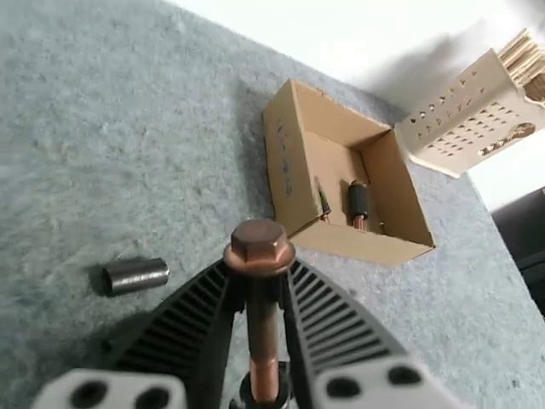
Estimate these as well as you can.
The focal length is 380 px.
**Can you tell how far the white perforated basket at (477, 115) is from the camera? Reply in plain English.**
The distance between the camera and the white perforated basket at (477, 115) comes out to 489 millimeters.

**How far is the loose sleeve at (137, 274) from me, looking through this camera? Reply in plain English.**
The loose sleeve at (137, 274) lies at roughly 221 millimeters from the camera.

**closer to camera: the copper bolt at (260, 247) or the spot at pixel (414, 394)? Reply in plain English.**
Of the copper bolt at (260, 247) and the spot at pixel (414, 394), the one in front from the camera's view is the spot at pixel (414, 394).

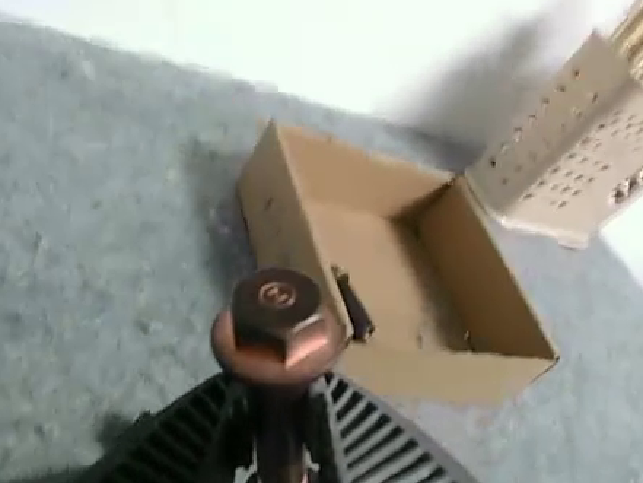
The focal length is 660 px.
**Can you tell how far the spot at pixel (59, 454) is from the camera? Reply in plain English.**
The distance between the camera and the spot at pixel (59, 454) comes out to 222 millimeters.

**How far is the beige perforated block at (581, 132) from me, looking through this camera? Reply in plain English.**
The beige perforated block at (581, 132) lies at roughly 534 millimeters from the camera.

**closer to camera: the spot at pixel (630, 410) or the copper-coloured hex-head bolt at (274, 327)? Reply in plain English.**
Of the spot at pixel (630, 410) and the copper-coloured hex-head bolt at (274, 327), the one in front from the camera's view is the copper-coloured hex-head bolt at (274, 327).

